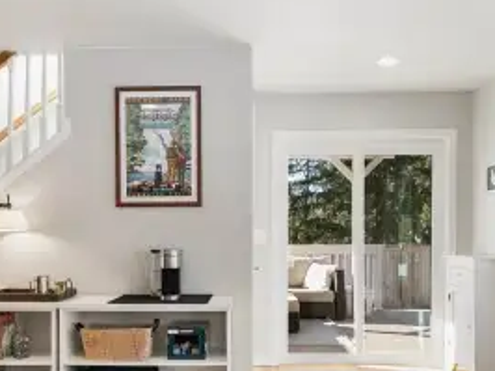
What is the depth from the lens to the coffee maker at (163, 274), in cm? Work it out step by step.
Opposite edges: (165, 247), (166, 300)
Physical size parallel to the image plane ~ 33.6 cm
Apparent size = sqrt((166 - 165)**2 + (300 - 247)**2) = 53 px
Focal length ~ 600 px
Depth = focal length * physical size / apparent size = 600 * 33.6 / 53 = 380.4 cm
